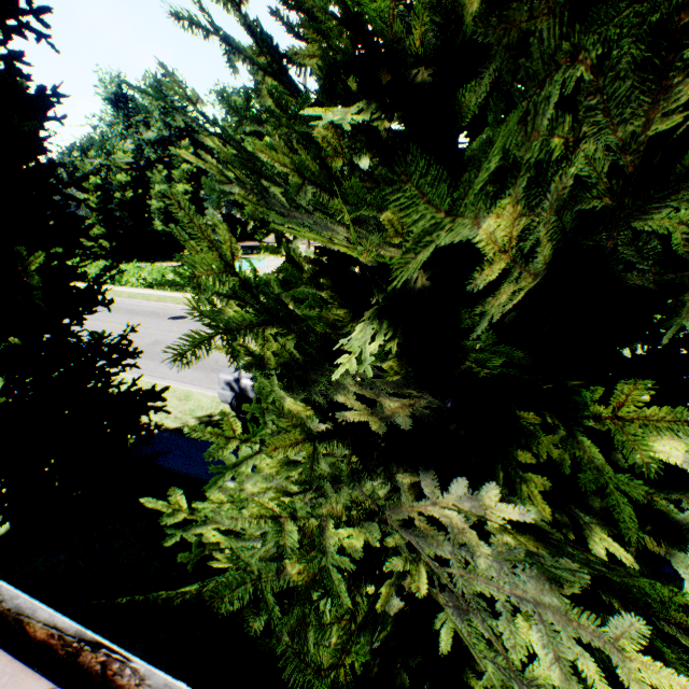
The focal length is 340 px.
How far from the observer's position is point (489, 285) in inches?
69.6

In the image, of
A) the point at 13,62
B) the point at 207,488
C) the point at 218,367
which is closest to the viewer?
the point at 207,488

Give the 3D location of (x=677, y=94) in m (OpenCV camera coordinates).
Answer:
(0.67, -0.50, 0.69)

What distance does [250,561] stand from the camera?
4.68 feet

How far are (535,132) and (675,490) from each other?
2.12 m

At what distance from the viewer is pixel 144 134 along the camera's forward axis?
54000 millimetres

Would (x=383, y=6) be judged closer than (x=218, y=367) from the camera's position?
Yes

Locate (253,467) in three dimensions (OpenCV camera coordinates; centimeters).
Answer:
(-195, 264, 738)

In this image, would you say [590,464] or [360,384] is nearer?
[590,464]

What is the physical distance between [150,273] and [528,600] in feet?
97.6

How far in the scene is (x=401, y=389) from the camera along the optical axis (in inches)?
72.6

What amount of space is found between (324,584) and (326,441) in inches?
23.4

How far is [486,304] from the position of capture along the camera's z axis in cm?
110

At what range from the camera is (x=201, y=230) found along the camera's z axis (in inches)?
54.0

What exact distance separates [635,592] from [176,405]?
34.3 feet

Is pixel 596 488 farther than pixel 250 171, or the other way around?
pixel 596 488

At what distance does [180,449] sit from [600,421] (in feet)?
27.8

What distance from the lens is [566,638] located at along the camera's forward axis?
3.93 ft

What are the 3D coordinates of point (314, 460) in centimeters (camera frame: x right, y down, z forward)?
(-13, 52, 155)

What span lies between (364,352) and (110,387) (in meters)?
7.03

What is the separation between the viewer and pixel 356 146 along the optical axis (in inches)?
62.8

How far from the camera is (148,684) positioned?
136 cm

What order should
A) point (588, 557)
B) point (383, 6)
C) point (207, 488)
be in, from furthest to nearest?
1. point (207, 488)
2. point (588, 557)
3. point (383, 6)
